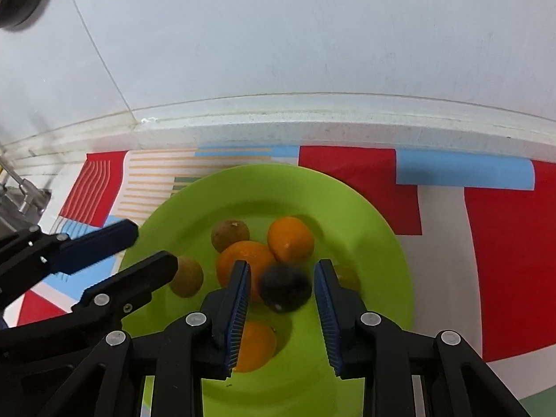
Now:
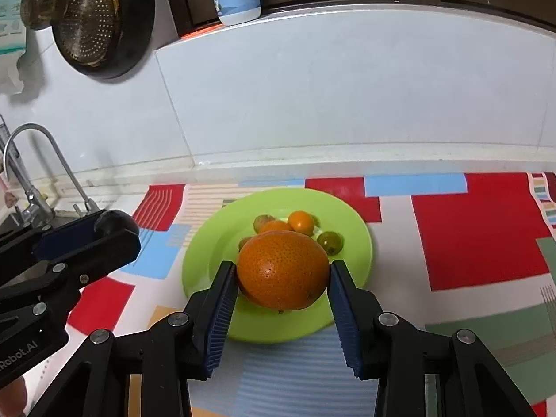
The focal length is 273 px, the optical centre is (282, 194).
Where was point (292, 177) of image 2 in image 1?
[279, 142]
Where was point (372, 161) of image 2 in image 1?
[409, 126]
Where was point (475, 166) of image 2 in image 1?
[546, 153]
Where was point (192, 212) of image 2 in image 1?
[134, 196]
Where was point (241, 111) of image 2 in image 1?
[191, 39]
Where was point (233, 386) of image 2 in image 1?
out of view
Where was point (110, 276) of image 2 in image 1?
[44, 295]
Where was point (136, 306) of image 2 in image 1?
hidden
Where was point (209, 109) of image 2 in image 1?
[143, 40]
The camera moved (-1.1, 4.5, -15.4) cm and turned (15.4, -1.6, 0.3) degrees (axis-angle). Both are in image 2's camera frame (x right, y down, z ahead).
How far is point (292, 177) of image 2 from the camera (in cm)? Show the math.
In image 1: (279, 142)
Lens distortion: small
Corrected for the turn = (279, 142) rotated by (-15.4, 1.6, -0.3) degrees = (287, 216)
Disparity in y = 216 - 177 = 39 px
Pixels from centre = 216 - 194 = 22 px
Depth = (focal length · move down - pixels from centre · move ahead) / disparity = (273 · 4.5 - 22 · (-15.4)) / 39 = (1228.5 - (-338.8)) / 39 = 1567.3 / 39 = 40.2 cm
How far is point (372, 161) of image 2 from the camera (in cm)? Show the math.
In image 1: (409, 126)
Lens distortion: too large to triangulate
Depth ≈ 36.4 cm
